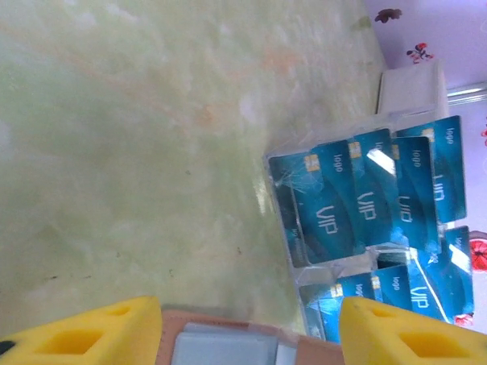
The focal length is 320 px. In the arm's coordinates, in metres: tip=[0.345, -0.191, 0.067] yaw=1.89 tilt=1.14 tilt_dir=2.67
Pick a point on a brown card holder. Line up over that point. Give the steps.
Brown card holder: at (320, 364)
Where the gripper would land: (132, 279)
Error right in the image ≈ 0.063 m
Error up in the image ≈ -0.038 m
Image right, in the arm's axes = (cos(yaw), sin(yaw)) = (cos(1.89), sin(1.89)) = (-0.314, 0.949)
Image up, in the arm's axes = (-sin(yaw), cos(yaw)) = (-0.949, -0.314)
Move = error right × image right + error up × image up = 0.063 × (-0.314, 0.949) + (-0.038) × (-0.949, -0.314) = (0.016, 0.072) m
Target = tip + move = (0.345, -0.191) + (0.016, 0.072) = (0.361, -0.119) m
Distance to move = √(0.016² + 0.072²) = 0.074 m
Lined up before the move (within 0.02 m)? 0.074 ≥ 0.02, so no
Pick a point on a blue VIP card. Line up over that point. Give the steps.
Blue VIP card: at (443, 132)
Where the gripper would land: (132, 279)
Error right in the image ≈ 0.188 m
Error up in the image ≈ 0.102 m
Image right, in the arm's axes = (cos(yaw), sin(yaw)) = (cos(1.89), sin(1.89)) = (-0.314, 0.949)
Image up, in the arm's axes = (-sin(yaw), cos(yaw)) = (-0.949, -0.314)
Move = error right × image right + error up × image up = 0.188 × (-0.314, 0.949) + 0.102 × (-0.949, -0.314) = (-0.156, 0.146) m
Target = tip + move = (0.345, -0.191) + (-0.156, 0.146) = (0.189, -0.045) m
Distance to move = √((-0.156)² + 0.146²) = 0.214 m
Lined up before the move (within 0.02 m)? 0.214 ≥ 0.02, so no
